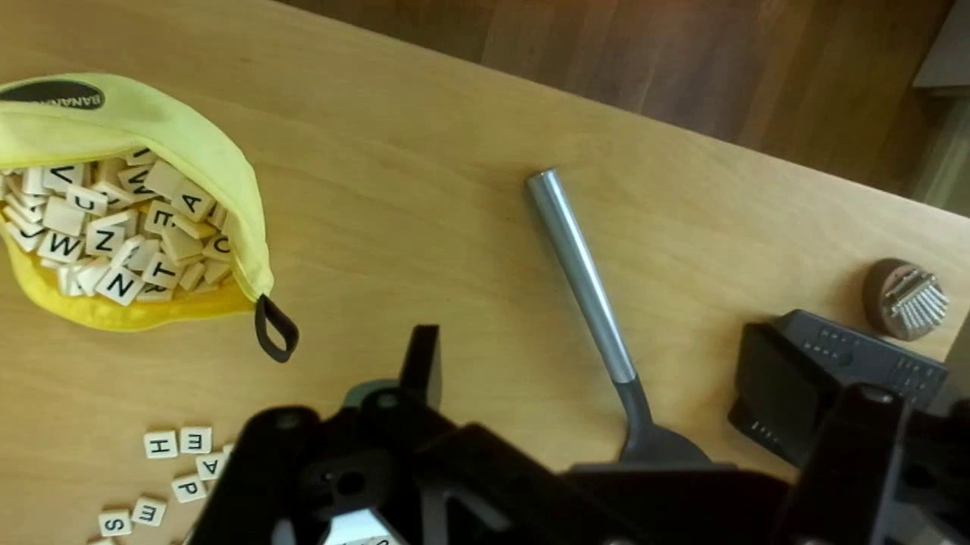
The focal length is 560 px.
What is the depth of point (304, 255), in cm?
36.2
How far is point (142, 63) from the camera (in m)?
0.315
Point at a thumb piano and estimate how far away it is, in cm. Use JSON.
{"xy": [905, 298], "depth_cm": 42.7}
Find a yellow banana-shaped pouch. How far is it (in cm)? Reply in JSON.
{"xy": [201, 135], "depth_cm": 29.6}
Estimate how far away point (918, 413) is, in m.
0.118
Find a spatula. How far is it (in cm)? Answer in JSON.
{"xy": [583, 280], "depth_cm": 37.7}
